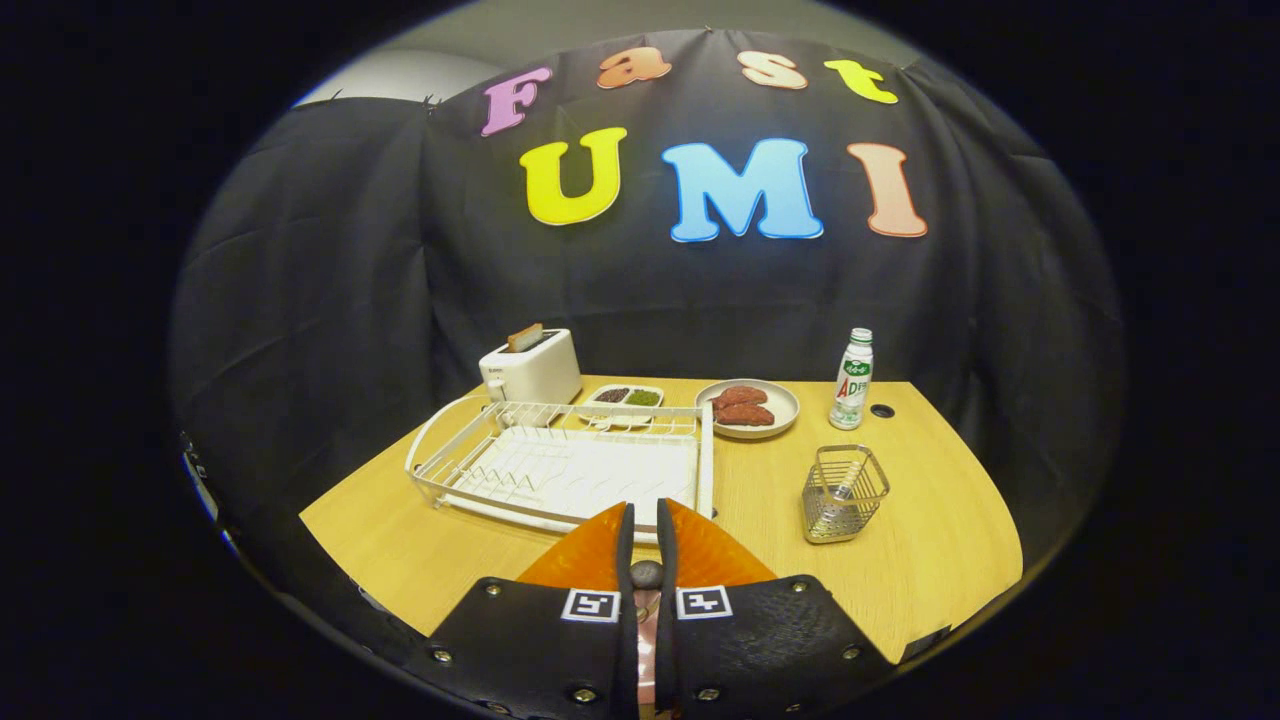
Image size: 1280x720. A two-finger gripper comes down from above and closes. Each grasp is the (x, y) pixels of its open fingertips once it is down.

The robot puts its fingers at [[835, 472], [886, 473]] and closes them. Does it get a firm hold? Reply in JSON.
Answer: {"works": true}

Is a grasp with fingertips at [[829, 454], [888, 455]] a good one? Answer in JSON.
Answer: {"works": false, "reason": "slips"}

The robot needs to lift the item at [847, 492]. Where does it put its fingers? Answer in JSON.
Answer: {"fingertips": [[807, 465], [872, 467]]}

